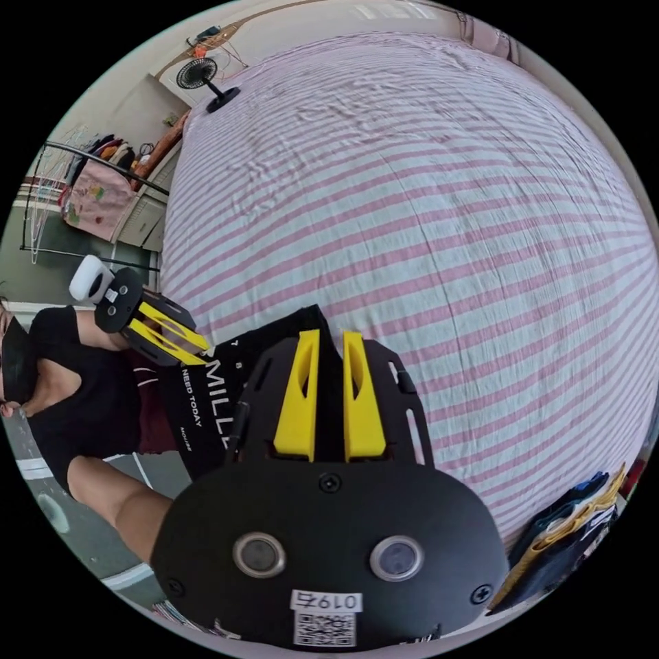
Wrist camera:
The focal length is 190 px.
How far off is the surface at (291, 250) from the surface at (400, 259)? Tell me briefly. Approximately 15.4 centimeters.
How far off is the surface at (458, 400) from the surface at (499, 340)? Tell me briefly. Approximately 9.0 centimeters.
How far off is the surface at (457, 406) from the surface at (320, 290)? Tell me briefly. Approximately 22.8 centimeters.
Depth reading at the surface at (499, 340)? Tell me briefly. Close to 18.2 centimeters.
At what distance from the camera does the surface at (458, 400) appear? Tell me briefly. Around 19.7 centimeters.
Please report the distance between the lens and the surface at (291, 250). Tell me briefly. It's 26.4 centimeters away.
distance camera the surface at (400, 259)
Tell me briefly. I'd say 21.9 centimeters.
